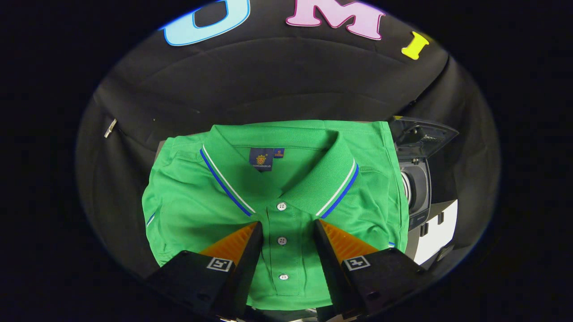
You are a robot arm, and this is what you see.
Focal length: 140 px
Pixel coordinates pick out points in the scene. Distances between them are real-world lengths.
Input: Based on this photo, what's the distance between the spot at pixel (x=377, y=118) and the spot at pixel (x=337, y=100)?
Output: 0.471 metres
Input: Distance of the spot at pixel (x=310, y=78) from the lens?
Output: 0.532 metres
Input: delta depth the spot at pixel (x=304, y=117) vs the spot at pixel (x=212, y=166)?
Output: 0.724 metres
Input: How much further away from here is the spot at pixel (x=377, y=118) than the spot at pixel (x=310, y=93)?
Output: 0.296 metres
